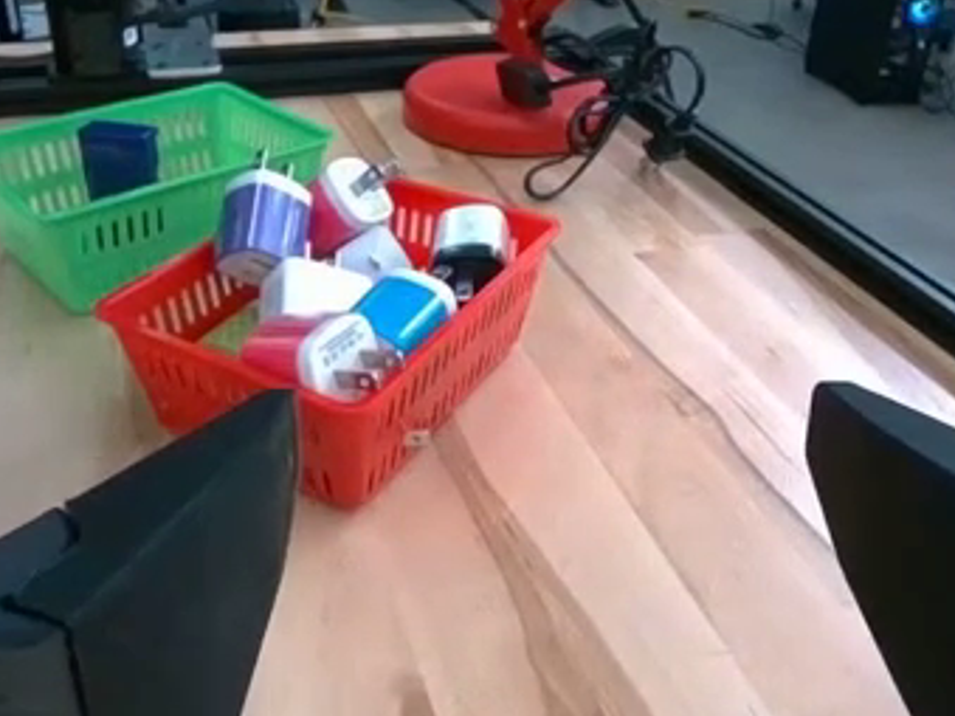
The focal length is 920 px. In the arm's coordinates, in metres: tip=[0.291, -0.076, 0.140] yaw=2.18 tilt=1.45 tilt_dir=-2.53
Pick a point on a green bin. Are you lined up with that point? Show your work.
Green bin: at (85, 243)
Spot straight below the gripper: below the picture
Offset right in the picture ≈ -0.186 m
Offset up in the picture ≈ 0.264 m
Picture right, in the arm's axes = (cos(yaw), sin(yaw)) = (cos(2.18), sin(2.18)) = (-0.572, 0.820)
Picture up, in the arm's axes = (-sin(yaw), cos(yaw)) = (-0.820, -0.572)
Move = offset right × picture right + offset up × picture up = -0.186 × (-0.572, 0.820) + 0.264 × (-0.820, -0.572) = (-0.110, -0.304) m
Target = tip + move = (0.291, -0.076) + (-0.110, -0.304) = (0.181, -0.380) m
Distance to move = √((-0.110)² + (-0.304)²) = 0.323 m
Lined up (within 0.02 m)? 0.323 ≥ 0.02, so no
